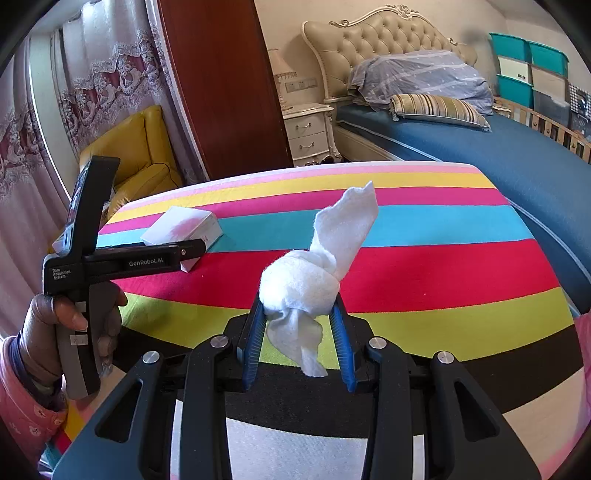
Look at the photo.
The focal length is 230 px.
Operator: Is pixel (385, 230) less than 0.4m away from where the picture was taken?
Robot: Yes
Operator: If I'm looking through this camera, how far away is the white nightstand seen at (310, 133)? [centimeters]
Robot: 142.0cm or so.
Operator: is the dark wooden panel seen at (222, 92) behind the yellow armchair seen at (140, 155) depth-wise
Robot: No
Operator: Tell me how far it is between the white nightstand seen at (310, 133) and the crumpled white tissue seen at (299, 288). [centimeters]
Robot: approx 153.1cm
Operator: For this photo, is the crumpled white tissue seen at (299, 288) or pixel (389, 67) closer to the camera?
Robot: The closer one is the crumpled white tissue seen at (299, 288).
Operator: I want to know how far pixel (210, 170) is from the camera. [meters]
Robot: Estimated at 0.644m.
